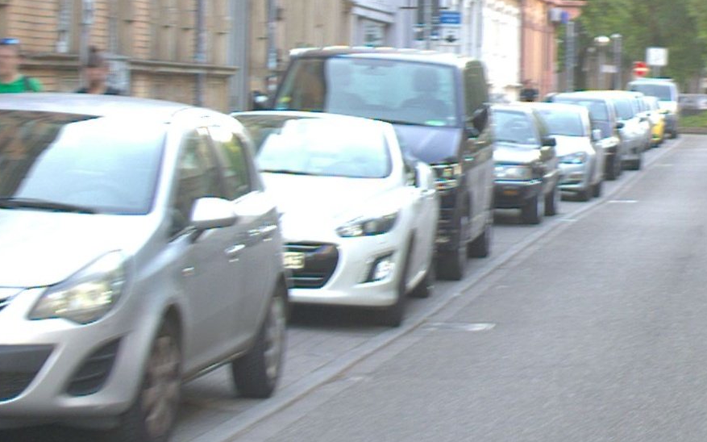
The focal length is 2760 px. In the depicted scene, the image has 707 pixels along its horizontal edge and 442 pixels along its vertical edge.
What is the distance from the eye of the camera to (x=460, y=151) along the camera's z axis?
23.0 metres

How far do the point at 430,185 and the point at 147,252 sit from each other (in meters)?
7.95

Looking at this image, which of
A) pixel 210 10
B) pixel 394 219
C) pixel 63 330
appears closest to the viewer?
pixel 63 330

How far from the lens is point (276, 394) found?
13939 mm

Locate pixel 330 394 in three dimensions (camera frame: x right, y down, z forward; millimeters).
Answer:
(-123, 908, 14660)

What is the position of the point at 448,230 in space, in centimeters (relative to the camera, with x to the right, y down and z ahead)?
(67, 6, 1950)

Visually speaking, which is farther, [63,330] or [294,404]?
[294,404]

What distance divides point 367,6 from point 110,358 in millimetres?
37715

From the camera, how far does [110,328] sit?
36.4ft

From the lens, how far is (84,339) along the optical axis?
1102cm

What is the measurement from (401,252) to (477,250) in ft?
15.7

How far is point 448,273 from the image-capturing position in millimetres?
20465

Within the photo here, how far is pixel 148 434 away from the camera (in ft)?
37.2

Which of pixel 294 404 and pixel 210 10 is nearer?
pixel 294 404

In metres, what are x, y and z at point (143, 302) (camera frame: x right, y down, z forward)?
(-0.85, 0.33, 11.22)

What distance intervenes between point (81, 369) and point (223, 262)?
1.31 meters

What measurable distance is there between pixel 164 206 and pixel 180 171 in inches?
8.2

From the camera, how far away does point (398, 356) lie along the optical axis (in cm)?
1695

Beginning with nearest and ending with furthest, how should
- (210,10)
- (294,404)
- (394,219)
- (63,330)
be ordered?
1. (63,330)
2. (294,404)
3. (394,219)
4. (210,10)

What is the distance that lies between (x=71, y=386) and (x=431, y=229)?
7931 mm

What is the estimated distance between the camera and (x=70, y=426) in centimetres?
1097

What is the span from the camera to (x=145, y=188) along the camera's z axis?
507 inches
